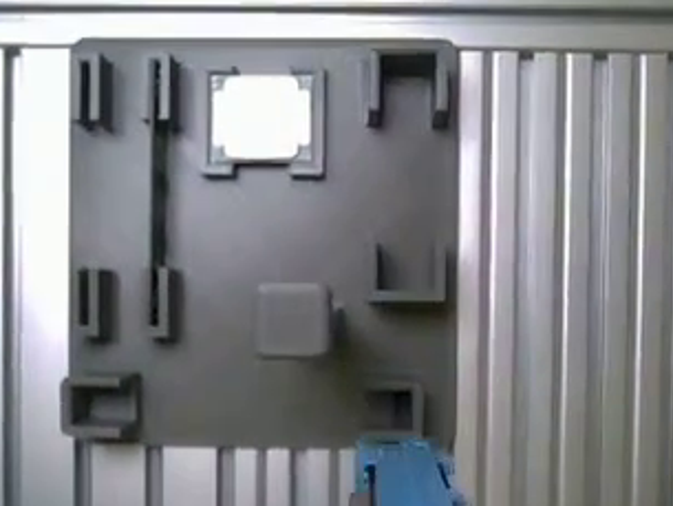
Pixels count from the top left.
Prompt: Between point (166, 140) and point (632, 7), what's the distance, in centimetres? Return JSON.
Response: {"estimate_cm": 25.8}

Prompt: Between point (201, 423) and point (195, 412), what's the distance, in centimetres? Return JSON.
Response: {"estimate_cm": 0.7}

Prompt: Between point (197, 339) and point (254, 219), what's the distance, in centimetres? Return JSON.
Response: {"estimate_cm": 7.1}

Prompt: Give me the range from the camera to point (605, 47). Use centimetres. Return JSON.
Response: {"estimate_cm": 47.6}

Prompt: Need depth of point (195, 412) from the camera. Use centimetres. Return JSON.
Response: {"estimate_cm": 46.3}

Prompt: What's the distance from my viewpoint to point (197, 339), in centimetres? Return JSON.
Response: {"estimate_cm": 46.5}

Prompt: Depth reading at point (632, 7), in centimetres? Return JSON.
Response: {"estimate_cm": 47.7}

